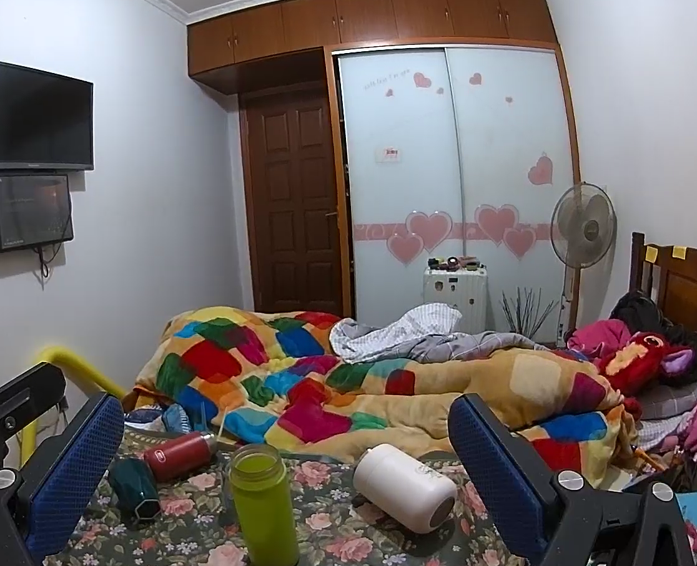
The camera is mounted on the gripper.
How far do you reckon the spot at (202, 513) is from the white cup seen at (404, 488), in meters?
0.295 m.
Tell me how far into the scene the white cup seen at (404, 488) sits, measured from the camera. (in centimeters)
43.7 cm.
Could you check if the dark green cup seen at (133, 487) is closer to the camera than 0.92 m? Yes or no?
Yes.
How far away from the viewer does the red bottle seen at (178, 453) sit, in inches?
21.4 in.
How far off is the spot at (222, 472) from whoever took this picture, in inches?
22.3 in.
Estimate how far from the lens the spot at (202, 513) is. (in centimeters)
46.6 cm.
